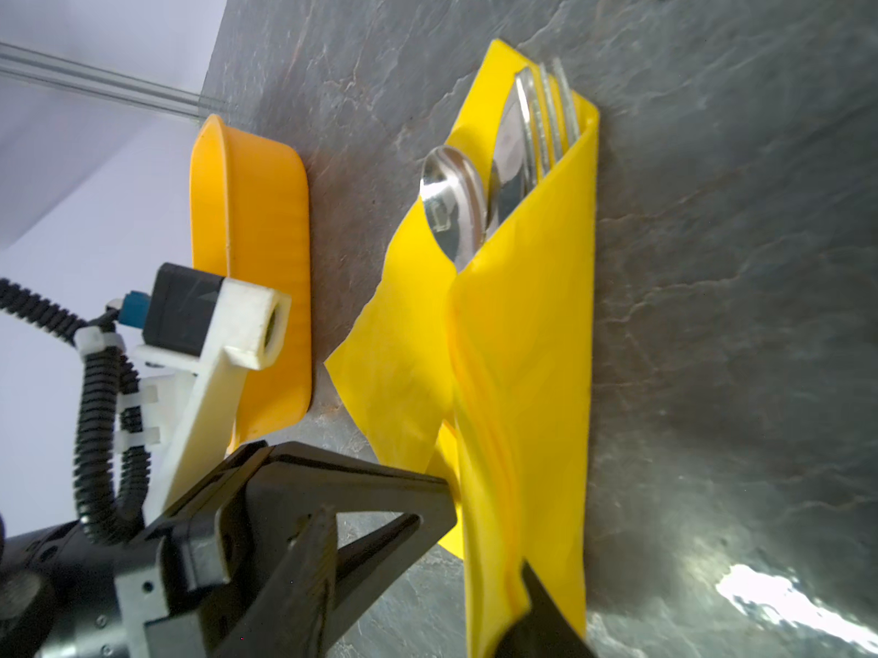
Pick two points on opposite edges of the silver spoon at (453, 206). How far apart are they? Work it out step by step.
Real size ≈ 2.7 cm
Endpoints: (425, 214), (485, 199)
Size in pixels = √((485 - 425)² + (214 - 199)²) = 62 px
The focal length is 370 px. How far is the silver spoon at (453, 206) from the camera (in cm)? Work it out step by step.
Distance from the camera = focal length × real size / size in pixels = 370 × 2.7 / 62 = 16.1 cm
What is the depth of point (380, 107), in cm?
21.4
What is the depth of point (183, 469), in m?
0.13
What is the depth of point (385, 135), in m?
0.21
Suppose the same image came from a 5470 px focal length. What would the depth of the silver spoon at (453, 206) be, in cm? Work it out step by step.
Distance from the camera = focal length × real size / size in pixels = 5470 × 2.7 / 62 = 238.2 cm
